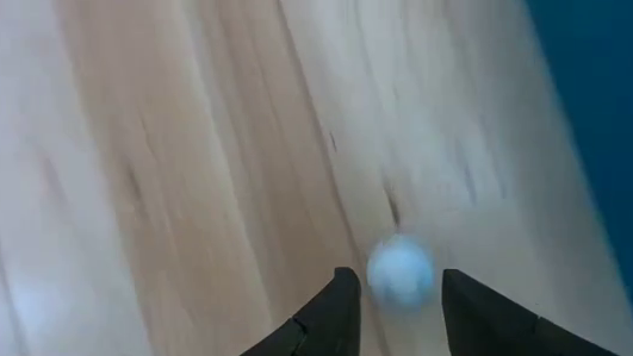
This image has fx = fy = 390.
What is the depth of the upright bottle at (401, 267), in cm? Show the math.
True span ≈ 2.3 cm
Edges: (401, 235), (401, 306)
Span in pixels = 306 - 235 = 71 px
Depth = focal length * true span / span in pixels = 390 * 2.3 / 71 = 12.6 cm
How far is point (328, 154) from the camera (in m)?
0.130
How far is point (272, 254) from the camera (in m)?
0.131
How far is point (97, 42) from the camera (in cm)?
13.2
